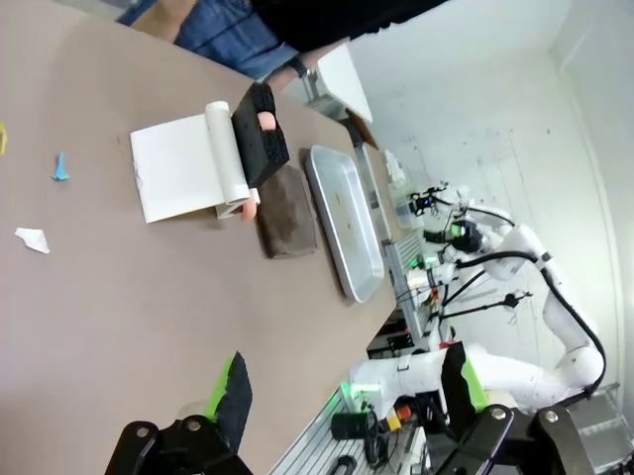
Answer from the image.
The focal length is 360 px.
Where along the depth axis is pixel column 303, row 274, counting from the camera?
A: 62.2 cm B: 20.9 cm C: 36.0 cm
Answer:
A
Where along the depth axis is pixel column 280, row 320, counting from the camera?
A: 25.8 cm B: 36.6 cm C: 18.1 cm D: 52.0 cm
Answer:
D
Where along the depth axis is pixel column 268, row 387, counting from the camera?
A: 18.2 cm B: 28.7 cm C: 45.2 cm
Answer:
C
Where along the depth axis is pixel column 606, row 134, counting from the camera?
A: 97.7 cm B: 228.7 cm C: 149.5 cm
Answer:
B
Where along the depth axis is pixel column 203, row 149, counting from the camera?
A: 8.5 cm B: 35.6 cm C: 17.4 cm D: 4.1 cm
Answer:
B
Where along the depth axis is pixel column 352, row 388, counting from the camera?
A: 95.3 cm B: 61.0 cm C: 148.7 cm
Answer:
A
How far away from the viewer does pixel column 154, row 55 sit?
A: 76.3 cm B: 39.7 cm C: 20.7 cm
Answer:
B
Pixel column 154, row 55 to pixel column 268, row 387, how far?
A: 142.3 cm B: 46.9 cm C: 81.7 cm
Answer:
B
